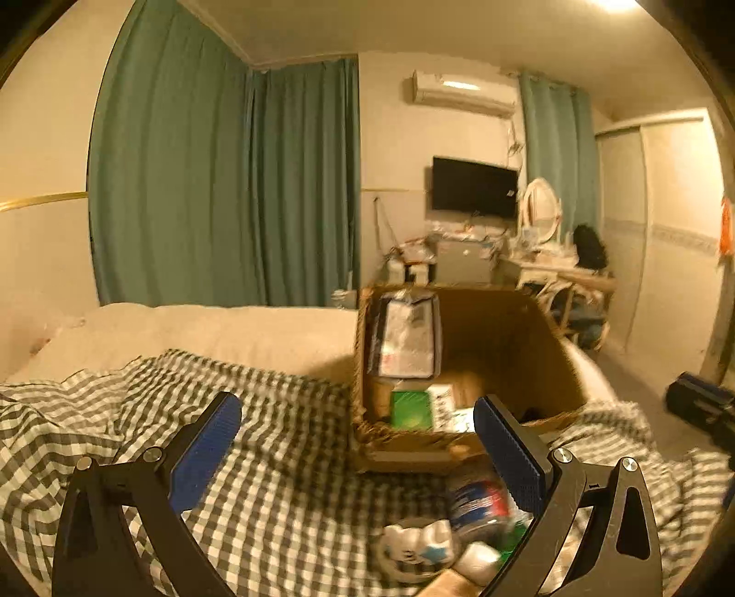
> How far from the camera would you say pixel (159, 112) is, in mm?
826
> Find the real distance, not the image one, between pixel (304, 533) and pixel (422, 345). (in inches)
10.5
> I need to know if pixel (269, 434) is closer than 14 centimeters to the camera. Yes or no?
no
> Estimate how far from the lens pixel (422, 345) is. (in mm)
348
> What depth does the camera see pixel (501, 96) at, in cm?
146.3
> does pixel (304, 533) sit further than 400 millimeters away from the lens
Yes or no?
no
